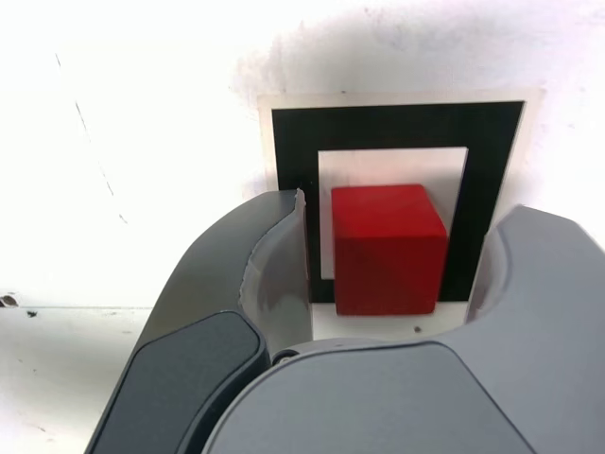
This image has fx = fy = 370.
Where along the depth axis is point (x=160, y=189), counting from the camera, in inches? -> 6.6in.
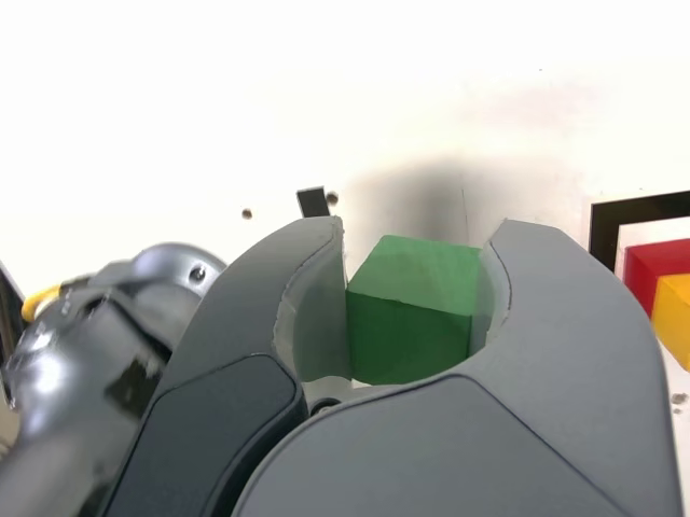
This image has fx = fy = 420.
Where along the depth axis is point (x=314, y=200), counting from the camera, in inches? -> 11.6in.
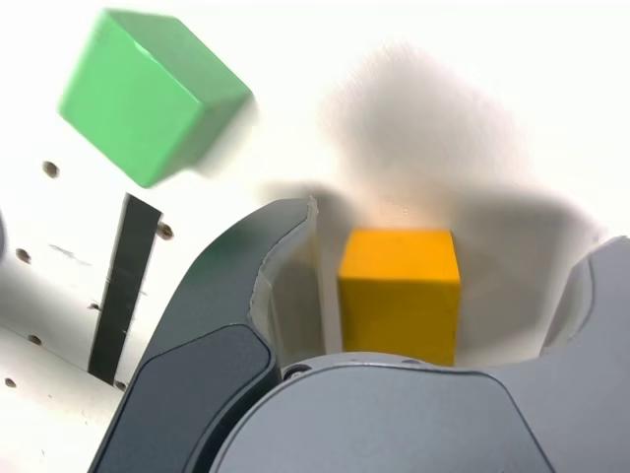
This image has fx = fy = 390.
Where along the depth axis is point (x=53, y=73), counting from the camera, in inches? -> 6.5in.
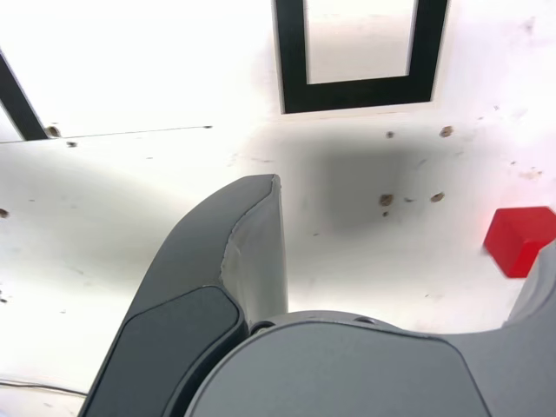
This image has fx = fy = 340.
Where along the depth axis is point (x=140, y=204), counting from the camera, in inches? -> 10.8in.
